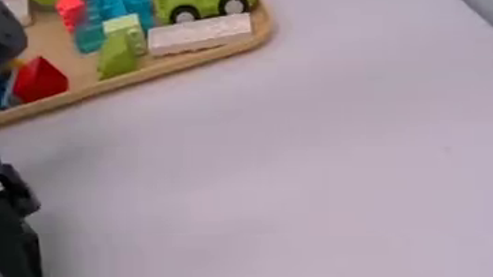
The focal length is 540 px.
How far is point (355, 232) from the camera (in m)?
0.353
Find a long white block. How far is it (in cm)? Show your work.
Location: (200, 34)
Edge pixels: (147, 43), (250, 26)
Size in pixels = √((250 − 147)² + (43 − 26)²) = 104 px
True size ≈ 9.5 cm
Depth = focal length × true size / size in pixels = 540 × 9.5 / 104 = 49.3 cm
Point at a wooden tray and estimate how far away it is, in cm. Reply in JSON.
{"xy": [261, 25], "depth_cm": 50.8}
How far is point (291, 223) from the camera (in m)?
0.363
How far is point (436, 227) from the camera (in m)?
0.349
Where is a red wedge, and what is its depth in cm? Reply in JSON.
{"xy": [40, 82], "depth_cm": 45.3}
